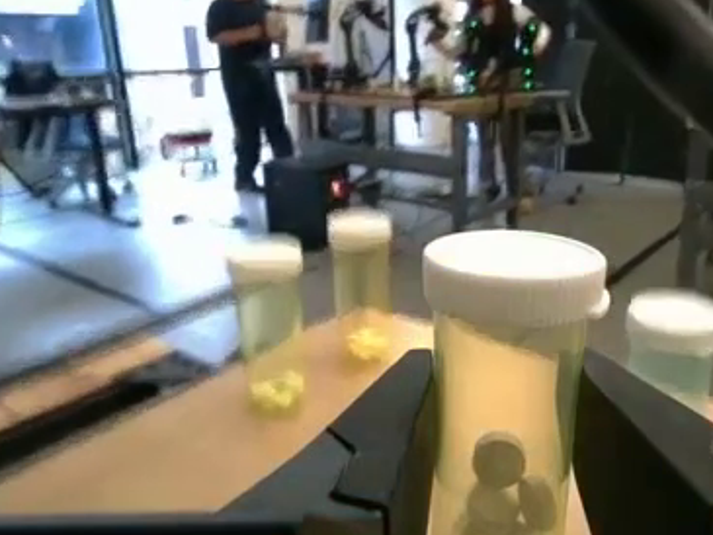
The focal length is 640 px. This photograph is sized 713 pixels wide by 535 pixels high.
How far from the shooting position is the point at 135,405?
524 millimetres

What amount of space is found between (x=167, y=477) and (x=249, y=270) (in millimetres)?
73

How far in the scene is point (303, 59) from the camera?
148.24 inches

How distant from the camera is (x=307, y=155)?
353.6 centimetres

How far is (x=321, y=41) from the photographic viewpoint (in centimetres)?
390.3

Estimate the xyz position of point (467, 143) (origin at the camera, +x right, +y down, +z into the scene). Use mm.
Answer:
(553, -609, 3067)

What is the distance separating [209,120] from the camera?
5.122 metres

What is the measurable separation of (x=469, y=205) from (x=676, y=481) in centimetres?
325.9

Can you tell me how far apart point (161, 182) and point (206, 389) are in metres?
4.848

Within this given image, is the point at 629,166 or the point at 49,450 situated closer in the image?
the point at 49,450

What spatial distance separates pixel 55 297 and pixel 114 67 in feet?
7.377

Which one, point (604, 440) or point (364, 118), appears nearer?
point (604, 440)

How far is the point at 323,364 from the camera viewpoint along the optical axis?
0.923 feet

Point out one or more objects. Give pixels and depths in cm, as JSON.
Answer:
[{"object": "yellow bottle", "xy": [506, 424], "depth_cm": 9.0}]

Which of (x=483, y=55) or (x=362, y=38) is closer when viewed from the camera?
(x=483, y=55)

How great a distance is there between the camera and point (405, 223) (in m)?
3.674

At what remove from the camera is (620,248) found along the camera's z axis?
3257 mm

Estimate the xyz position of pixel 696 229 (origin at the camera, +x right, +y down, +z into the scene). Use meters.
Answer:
(1.513, -0.172, 2.620)
